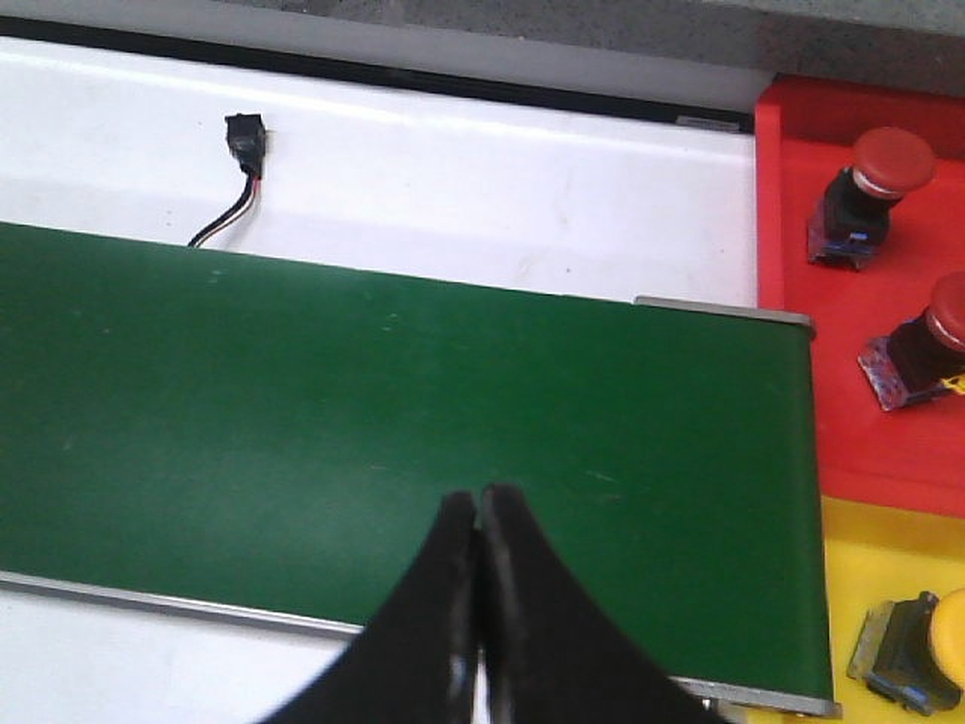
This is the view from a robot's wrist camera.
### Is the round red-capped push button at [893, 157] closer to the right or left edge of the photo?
Right.

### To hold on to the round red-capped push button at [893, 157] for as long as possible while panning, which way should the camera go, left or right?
Right.

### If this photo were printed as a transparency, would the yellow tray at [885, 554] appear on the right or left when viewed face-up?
Right.

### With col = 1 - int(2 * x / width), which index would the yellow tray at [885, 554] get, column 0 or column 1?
Column 0.

